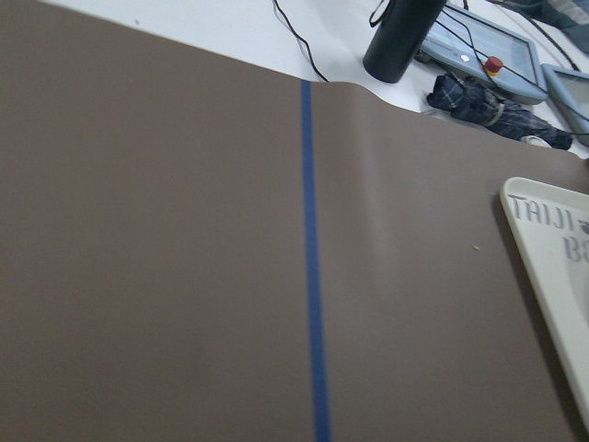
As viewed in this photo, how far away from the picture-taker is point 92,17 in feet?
1.144

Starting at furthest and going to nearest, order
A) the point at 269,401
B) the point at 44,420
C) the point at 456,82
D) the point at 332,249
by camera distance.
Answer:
the point at 456,82, the point at 332,249, the point at 269,401, the point at 44,420

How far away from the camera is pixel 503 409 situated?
0.986ft

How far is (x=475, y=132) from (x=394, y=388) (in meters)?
0.335

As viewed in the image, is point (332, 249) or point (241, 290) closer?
point (241, 290)

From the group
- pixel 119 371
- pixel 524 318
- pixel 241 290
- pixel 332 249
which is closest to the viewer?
pixel 119 371

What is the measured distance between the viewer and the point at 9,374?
202mm

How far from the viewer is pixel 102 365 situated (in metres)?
0.219

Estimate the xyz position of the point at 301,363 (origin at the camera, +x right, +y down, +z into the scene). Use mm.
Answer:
(4, 85, 261)

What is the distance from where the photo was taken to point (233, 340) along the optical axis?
25.3 cm

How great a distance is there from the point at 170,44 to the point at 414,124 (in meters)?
0.254

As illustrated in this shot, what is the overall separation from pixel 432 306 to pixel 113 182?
24.4cm

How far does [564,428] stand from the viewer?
1.020 feet

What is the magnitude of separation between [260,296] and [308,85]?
233 millimetres

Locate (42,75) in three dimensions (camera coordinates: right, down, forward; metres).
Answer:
(-0.175, -0.103, 0.297)

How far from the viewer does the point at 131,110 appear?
312 millimetres

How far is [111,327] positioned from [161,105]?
0.174 metres

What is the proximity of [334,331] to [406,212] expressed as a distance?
0.461 feet

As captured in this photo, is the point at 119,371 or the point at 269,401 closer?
the point at 119,371

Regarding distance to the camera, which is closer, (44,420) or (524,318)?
(44,420)

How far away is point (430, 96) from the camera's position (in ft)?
2.058

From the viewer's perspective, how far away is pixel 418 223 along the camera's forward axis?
37.1 cm

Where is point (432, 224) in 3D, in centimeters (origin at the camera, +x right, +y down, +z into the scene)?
(12.1, 0.1, 37.8)
